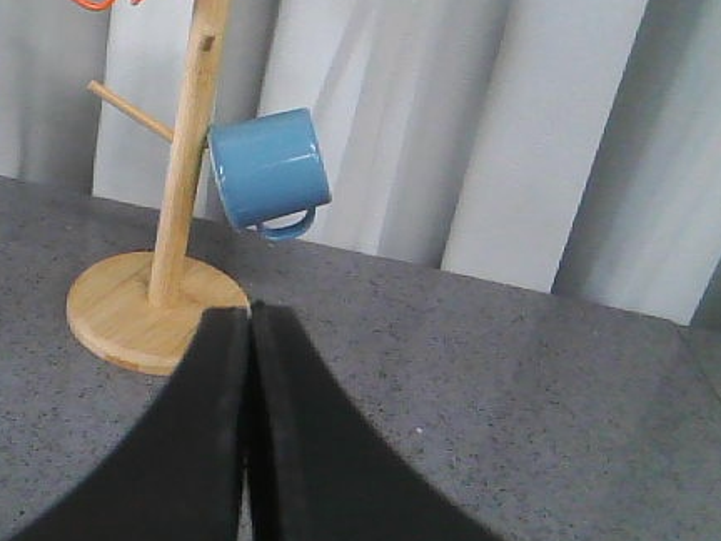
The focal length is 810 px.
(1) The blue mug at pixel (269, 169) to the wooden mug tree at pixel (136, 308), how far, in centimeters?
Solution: Around 14.2 cm, point to point.
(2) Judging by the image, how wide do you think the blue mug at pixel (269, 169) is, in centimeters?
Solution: 6.6 cm or so.
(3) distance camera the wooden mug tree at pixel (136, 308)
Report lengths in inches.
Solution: It's 22.1 in away.
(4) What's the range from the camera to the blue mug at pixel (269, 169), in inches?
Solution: About 20.0 in.
